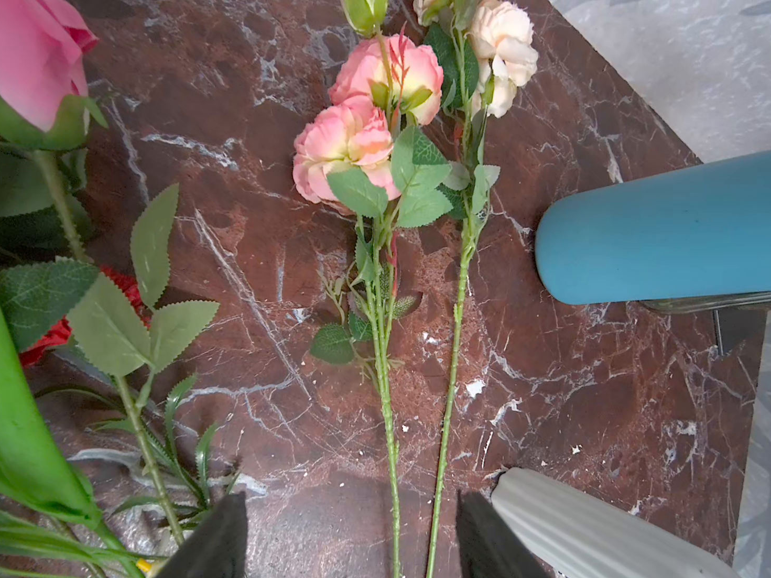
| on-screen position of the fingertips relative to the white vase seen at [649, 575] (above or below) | above |
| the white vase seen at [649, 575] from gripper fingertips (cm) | 24 |
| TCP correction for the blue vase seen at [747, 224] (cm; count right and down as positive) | [24, -4] |
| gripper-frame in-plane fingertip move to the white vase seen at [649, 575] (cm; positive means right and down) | [18, 14] |
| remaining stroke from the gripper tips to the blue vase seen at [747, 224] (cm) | 15 |
